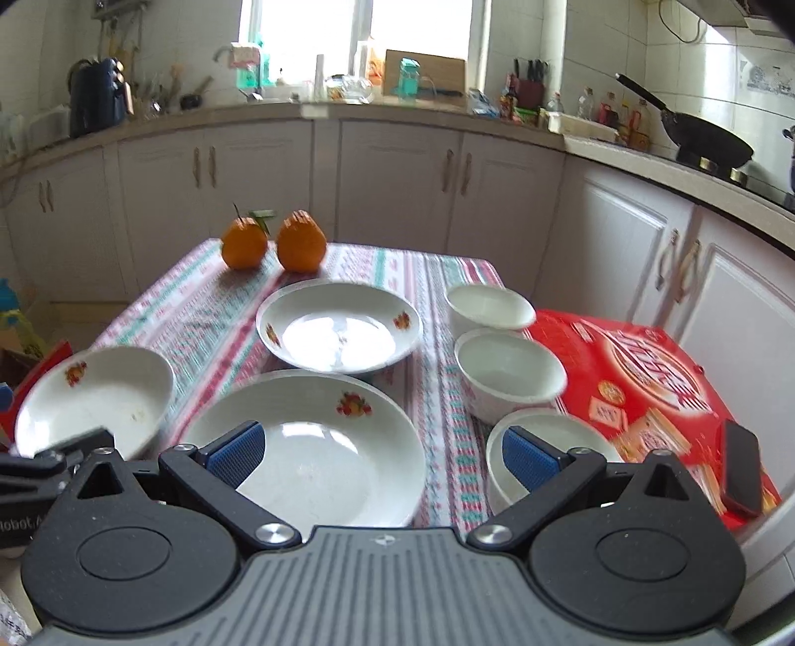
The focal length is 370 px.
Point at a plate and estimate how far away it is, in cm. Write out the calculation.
Pixel: (321, 326)
Edge pixels: (256, 319), (421, 335)
Apparent size = sqrt((421 - 256)^2 + (335 - 319)^2) = 166 px
Actual size: about 18.5 cm
Depth = focal length * actual size / apparent size = 370 * 18.5 / 166 = 41.2 cm
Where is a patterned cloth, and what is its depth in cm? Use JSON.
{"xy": [194, 317], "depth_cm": 44.5}
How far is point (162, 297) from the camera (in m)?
0.479
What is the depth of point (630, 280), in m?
0.777
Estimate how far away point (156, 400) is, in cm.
29.9
